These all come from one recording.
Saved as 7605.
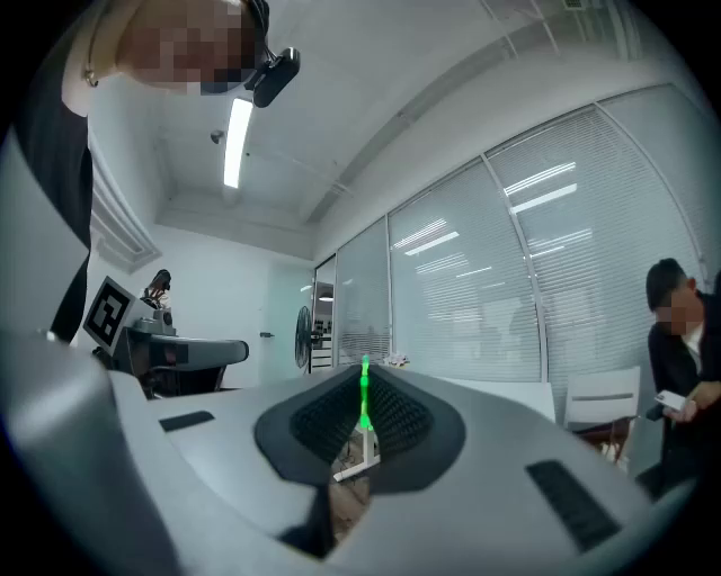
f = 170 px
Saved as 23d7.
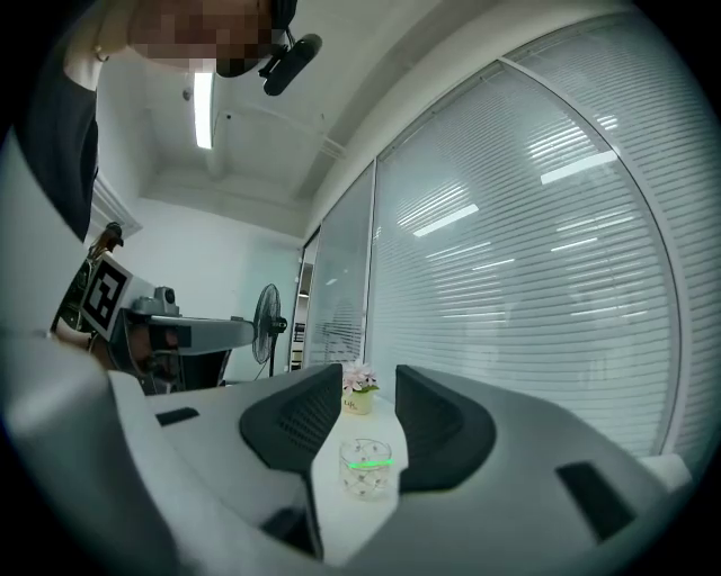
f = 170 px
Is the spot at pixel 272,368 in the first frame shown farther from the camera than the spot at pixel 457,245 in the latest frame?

yes

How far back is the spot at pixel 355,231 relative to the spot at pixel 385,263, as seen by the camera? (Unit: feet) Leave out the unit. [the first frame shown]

2

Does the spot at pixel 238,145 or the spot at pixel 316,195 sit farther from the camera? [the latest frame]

spot at pixel 316,195

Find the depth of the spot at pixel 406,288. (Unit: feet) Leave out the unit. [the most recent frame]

2

